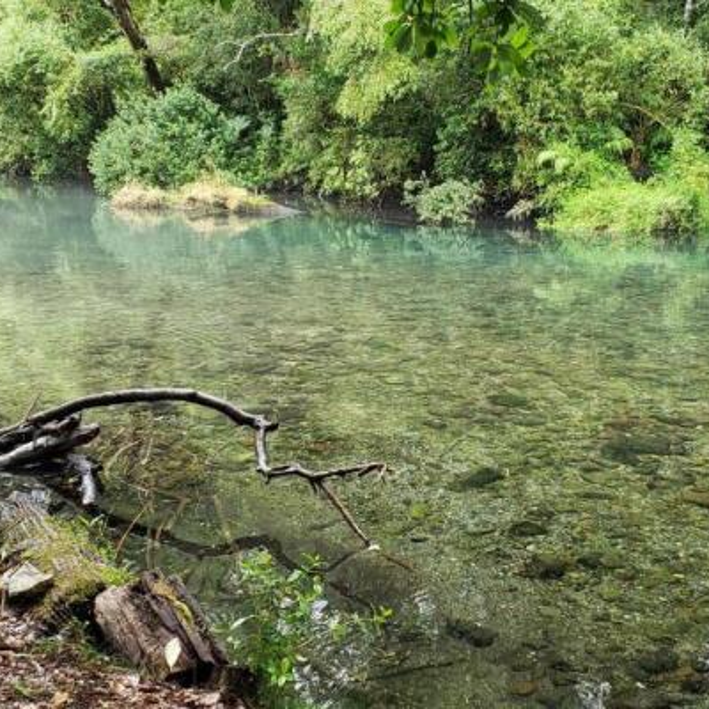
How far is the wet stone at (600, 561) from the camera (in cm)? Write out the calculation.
Edges: (576, 560), (625, 560)
Physical size ≈ 28.3 cm
Apparent size = 625 - 576 = 49 px
Focal length ≈ 850 px
Distance from the camera = focal length × physical size / apparent size = 850 × 28.3 / 49 = 490.9 cm
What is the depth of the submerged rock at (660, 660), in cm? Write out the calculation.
Edges: (637, 668), (678, 655)
Physical size ≈ 20.1 cm
Apparent size = √((678 - 637)² + (668 - 655)²) = 43 px
Distance from the camera = focal length × physical size / apparent size = 850 × 20.1 / 43 = 397.3 cm
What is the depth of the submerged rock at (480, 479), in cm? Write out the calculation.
Edges: (458, 488), (502, 469)
Physical size ≈ 34.0 cm
Apparent size = √((502 - 458)² + (488 - 469)²) = 48 px
Distance from the camera = focal length × physical size / apparent size = 850 × 34.0 / 48 = 602.1 cm
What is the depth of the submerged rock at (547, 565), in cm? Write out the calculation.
Edges: (523, 567), (572, 567)
Physical size ≈ 28.4 cm
Apparent size = 572 - 523 = 49 px
Distance from the camera = focal length × physical size / apparent size = 850 × 28.4 / 49 = 492.7 cm
